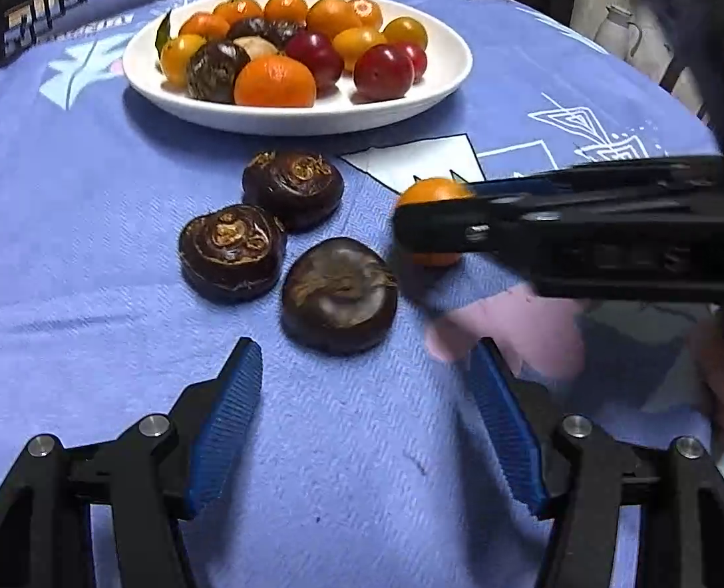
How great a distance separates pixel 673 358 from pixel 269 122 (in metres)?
0.229

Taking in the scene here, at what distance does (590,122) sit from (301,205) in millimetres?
272

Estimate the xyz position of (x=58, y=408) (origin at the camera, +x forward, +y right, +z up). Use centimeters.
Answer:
(11.6, -11.1, -4.6)

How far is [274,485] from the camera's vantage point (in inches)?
4.60

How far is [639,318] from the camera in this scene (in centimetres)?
16.6

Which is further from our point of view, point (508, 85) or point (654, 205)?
point (508, 85)

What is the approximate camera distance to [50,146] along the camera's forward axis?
200 millimetres

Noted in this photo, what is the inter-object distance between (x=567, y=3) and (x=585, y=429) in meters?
1.858

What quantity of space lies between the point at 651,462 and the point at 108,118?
0.321 m

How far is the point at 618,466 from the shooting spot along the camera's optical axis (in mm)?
64

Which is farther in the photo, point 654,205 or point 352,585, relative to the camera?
point 352,585

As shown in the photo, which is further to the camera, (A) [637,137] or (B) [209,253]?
(A) [637,137]

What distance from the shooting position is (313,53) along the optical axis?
0.217 metres

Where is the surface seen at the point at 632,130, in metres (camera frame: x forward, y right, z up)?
(0.291, 0.248, 0.141)

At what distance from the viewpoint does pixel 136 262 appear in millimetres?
159

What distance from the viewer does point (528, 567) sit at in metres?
0.102

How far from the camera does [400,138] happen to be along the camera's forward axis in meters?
0.236
